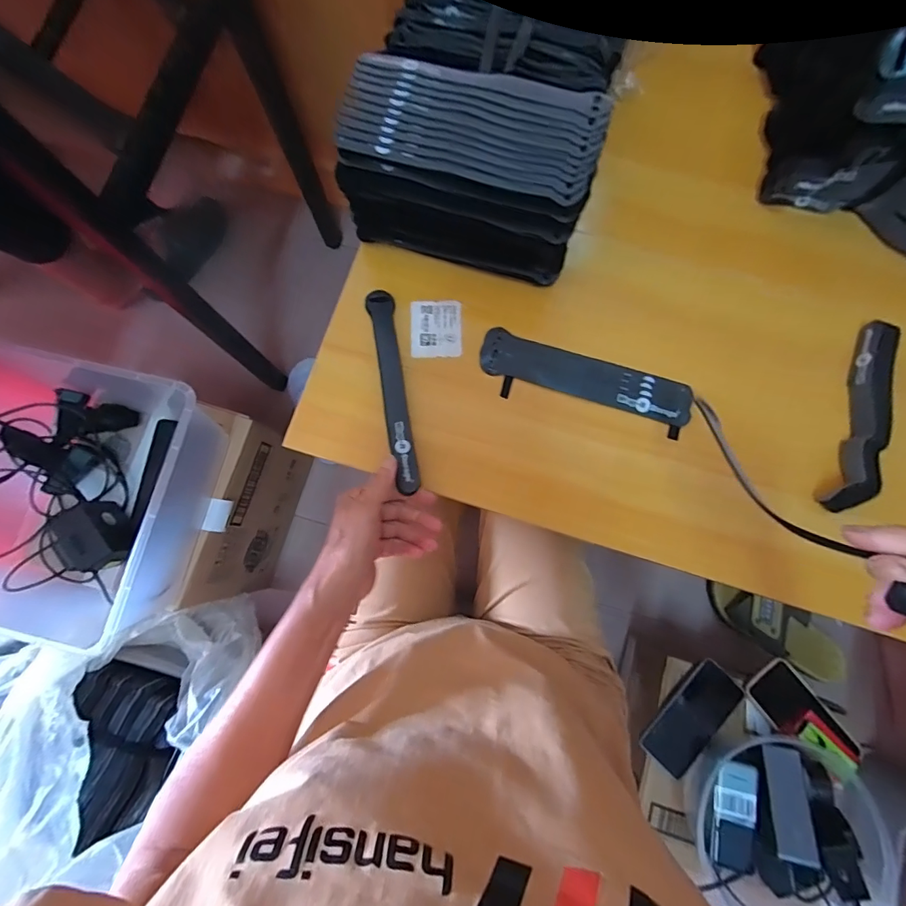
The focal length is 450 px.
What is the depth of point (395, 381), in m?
0.41
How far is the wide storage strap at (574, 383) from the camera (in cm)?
42.7
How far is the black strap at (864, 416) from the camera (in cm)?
40.9
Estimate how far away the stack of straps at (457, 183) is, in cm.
39.7
